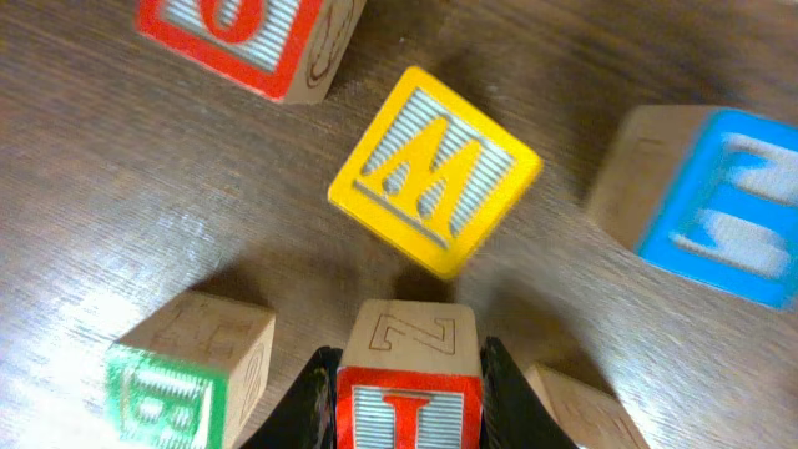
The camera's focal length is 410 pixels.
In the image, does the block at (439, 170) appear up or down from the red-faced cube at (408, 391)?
Up
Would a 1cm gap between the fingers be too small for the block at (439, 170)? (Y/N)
Y
